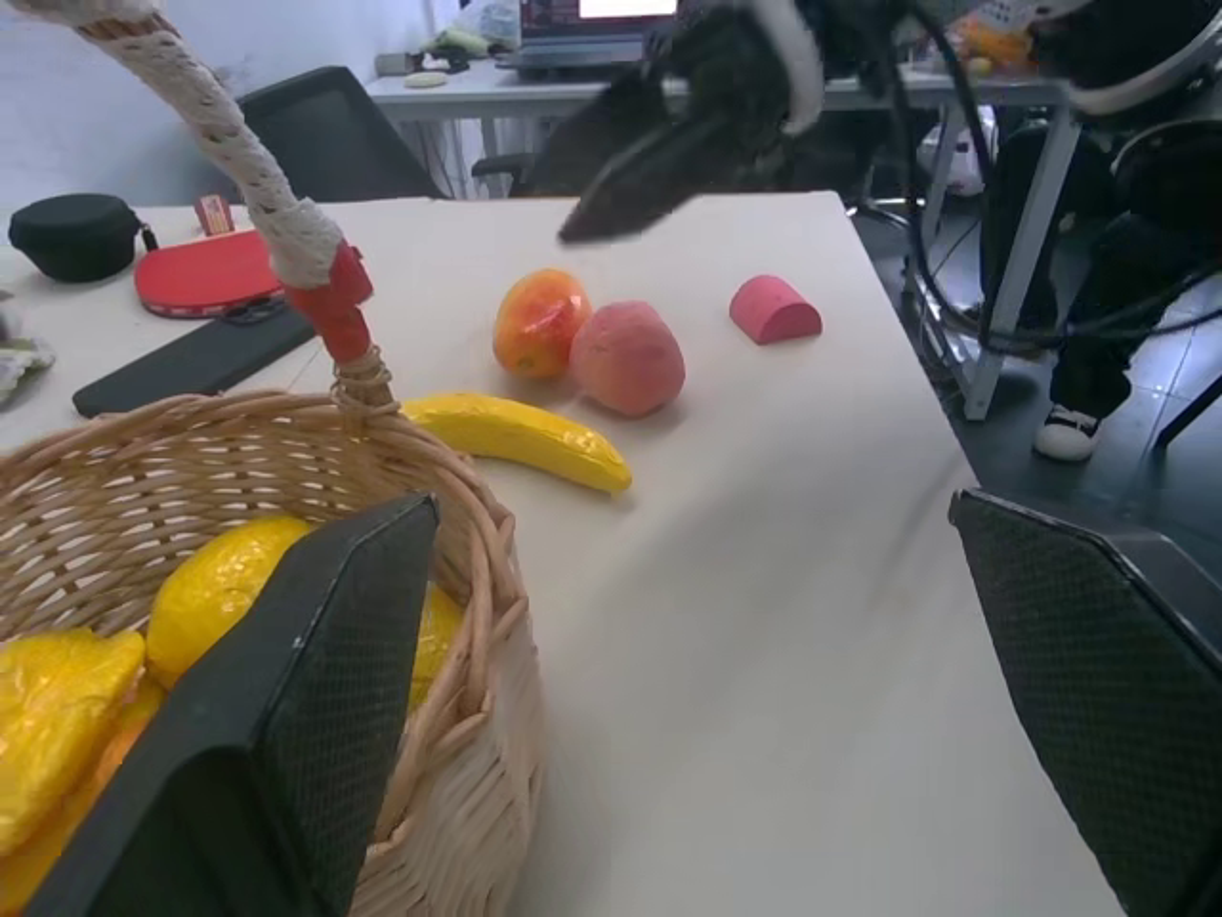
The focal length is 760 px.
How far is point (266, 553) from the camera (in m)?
0.273
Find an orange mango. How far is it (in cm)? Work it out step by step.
Pixel: (541, 319)
Opposite edges: (518, 377), (560, 270)
Span in the image = √((560 − 518)² + (377 − 270)²) = 115 px
Real span ≈ 7.8 cm
Depth = focal length × real span ÷ span in the image = 760 × 7.8 ÷ 115 = 51.5 cm
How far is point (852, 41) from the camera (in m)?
0.270
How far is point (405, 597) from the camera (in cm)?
9.0
